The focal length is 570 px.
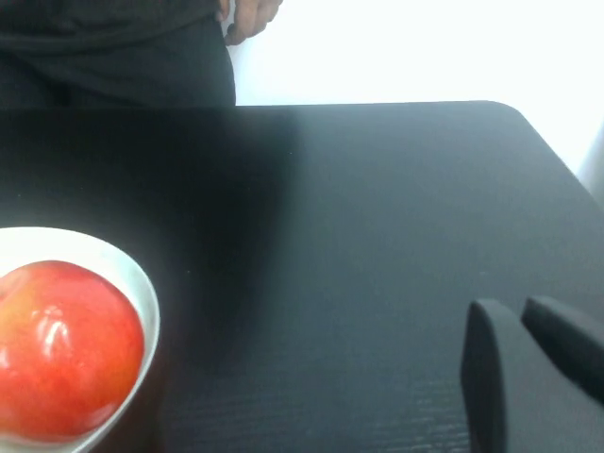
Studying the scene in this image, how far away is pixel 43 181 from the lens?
463 mm

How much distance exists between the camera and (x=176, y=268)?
1.278 ft

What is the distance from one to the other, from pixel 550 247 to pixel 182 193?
28.4cm

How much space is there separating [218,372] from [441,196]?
24.8 centimetres

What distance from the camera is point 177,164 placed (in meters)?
0.49

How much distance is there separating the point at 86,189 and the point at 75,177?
0.02 m

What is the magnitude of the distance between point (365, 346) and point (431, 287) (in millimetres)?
73

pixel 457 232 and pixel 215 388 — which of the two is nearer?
pixel 215 388

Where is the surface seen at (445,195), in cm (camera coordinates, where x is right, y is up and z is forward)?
(12.1, 3.6, 47.6)

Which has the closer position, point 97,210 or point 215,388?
point 215,388

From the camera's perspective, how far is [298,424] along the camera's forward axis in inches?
11.82

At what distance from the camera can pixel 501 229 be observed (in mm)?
442

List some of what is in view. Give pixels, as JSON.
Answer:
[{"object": "apple", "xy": [61, 349]}]

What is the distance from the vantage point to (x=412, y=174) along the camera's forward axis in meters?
0.50

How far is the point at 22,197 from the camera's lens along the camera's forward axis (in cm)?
44.5

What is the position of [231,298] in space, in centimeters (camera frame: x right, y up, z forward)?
(-4.4, -3.9, 37.0)

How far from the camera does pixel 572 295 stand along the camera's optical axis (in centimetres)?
38.6
